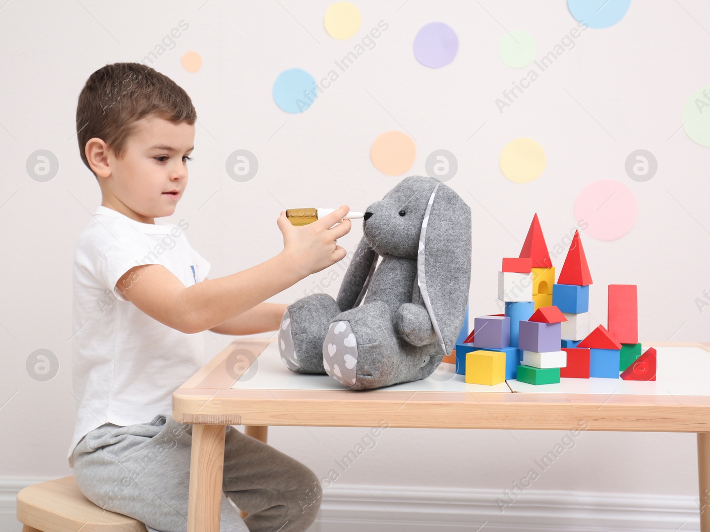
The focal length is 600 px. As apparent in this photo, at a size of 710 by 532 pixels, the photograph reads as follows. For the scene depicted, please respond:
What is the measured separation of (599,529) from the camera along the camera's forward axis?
1348 mm

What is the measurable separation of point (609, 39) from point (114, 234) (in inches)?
42.6

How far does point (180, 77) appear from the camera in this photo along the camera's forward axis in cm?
133

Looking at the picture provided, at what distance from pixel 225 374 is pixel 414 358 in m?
0.24

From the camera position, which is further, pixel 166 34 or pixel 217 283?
pixel 166 34

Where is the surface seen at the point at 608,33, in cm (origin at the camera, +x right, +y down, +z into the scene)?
(54, -49, 129)

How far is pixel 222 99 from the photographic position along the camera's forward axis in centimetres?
133

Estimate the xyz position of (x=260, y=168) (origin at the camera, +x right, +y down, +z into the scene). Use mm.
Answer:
(-208, -215, 1330)

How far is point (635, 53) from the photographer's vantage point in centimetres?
129

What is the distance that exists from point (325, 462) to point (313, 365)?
2.35ft

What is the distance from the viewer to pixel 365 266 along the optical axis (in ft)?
2.70

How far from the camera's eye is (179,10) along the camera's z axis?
1.32m

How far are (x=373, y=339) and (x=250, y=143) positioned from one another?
0.80m

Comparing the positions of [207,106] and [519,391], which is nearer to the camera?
[519,391]

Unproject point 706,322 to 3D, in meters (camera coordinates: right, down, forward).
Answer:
(0.76, 0.12, 1.32)

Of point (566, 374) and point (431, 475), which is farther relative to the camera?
point (431, 475)

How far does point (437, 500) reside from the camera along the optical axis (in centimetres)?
136

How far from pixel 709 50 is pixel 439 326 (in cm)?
104

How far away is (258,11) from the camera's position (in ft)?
4.31

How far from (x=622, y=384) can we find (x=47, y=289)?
121 centimetres

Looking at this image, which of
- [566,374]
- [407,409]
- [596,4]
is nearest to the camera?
[407,409]

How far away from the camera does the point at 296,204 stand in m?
1.34

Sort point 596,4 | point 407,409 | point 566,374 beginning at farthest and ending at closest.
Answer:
point 596,4
point 566,374
point 407,409
